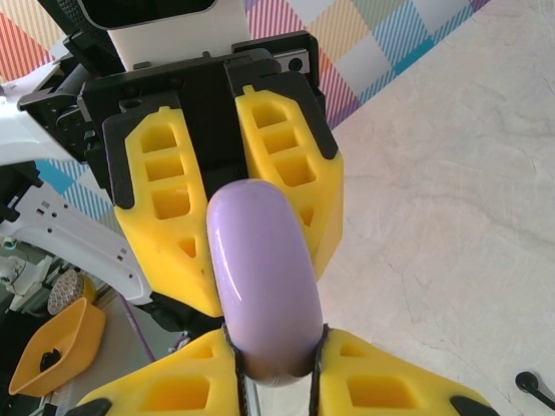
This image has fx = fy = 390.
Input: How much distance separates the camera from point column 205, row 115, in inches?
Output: 6.0in, roughly.
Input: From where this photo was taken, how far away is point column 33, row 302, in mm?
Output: About 1310mm.
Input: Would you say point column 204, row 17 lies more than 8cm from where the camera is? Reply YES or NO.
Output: YES
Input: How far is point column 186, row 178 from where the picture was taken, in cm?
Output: Point column 186, row 178 sits about 11.3cm away.
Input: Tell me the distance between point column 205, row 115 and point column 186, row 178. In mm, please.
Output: Close to 47mm.
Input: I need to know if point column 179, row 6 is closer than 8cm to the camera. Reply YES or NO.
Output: NO
